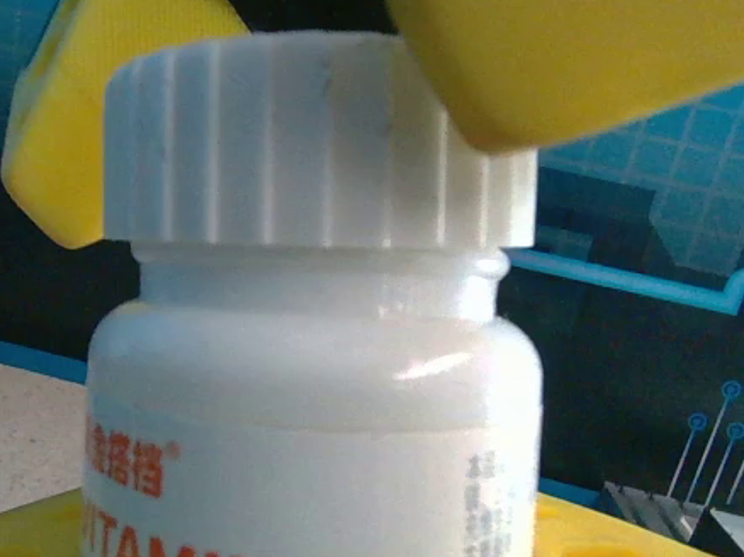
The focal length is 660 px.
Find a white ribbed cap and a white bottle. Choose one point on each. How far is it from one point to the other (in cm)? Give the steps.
White ribbed cap: pixel (308, 146), depth ≈ 4.8 cm
White bottle: pixel (308, 461), depth ≈ 4.6 cm
Gap across the image ≈ 2.2 cm
Depth gap = 4.8 − 4.6 = 0.2 cm
Straight-line distance = √(gap across the image² + depth gap²) = √(2.2² + 0.2²) = 2.2 cm
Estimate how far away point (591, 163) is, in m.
0.591
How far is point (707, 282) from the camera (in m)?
0.599
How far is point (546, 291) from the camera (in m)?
0.623
